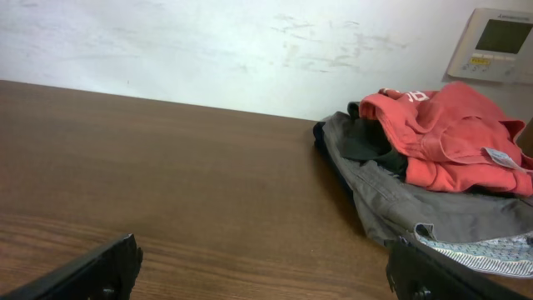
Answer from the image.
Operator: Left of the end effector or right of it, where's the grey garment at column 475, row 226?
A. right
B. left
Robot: A.
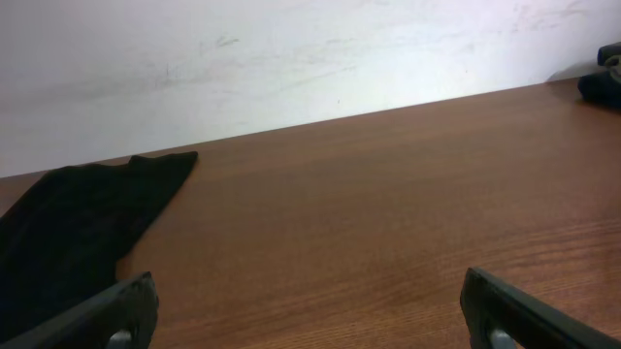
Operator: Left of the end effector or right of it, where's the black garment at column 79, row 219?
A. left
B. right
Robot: A.
